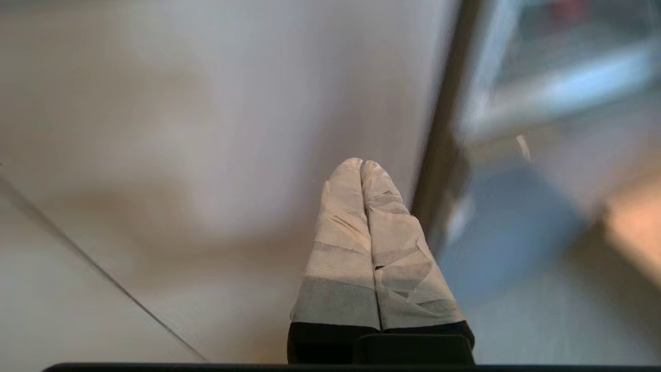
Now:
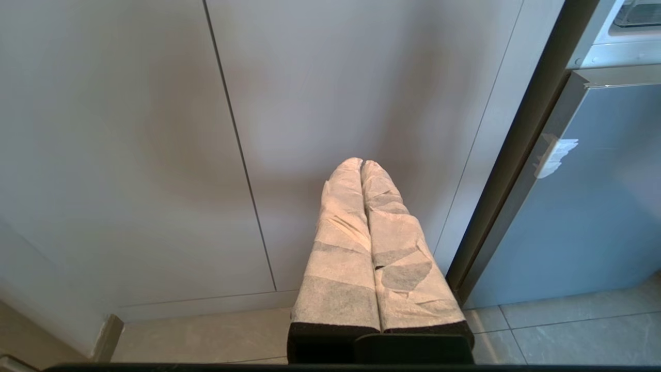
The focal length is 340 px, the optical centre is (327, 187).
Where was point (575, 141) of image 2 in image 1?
[476, 196]
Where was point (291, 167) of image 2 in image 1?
[193, 288]
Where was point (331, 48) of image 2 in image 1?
[191, 187]
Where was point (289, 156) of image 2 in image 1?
[187, 281]
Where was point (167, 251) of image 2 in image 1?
out of view
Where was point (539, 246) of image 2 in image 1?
[468, 267]
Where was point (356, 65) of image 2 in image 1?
[228, 191]
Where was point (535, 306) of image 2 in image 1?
[477, 301]
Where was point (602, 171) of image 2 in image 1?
[506, 204]
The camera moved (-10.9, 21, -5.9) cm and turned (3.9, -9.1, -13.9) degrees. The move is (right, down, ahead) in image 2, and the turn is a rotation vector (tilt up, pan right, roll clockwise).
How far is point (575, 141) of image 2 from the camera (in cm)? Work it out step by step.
Match in image 1: (476, 196)
Lens distortion: small
Without the rotation = (476, 196) rotated by (-3.9, 9.1, 13.9) degrees = (536, 267)
Disparity in y = 267 − 141 = 126 px
Pixels from centre = 267 − 187 = 80 px
Depth = (focal length × move down − pixels from centre × move ahead) / disparity = (340 × 21 − 80 × (-5.9)) / 126 = (7140 − (-472)) / 126 = 7612 / 126 = 60.4 cm
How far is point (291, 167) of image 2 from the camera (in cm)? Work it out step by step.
Match in image 1: (193, 288)
Lens distortion: small
Without the rotation = (193, 288) rotated by (-3.9, 9.1, 13.9) degrees = (228, 279)
Disparity in y = 279 − 167 = 112 px
Pixels from centre = 279 − 187 = 92 px
Depth = (focal length × move down − pixels from centre × move ahead) / disparity = (340 × 21 − 92 × (-5.9)) / 112 = (7140 − (-542.8)) / 112 = 7682.8 / 112 = 68.6 cm
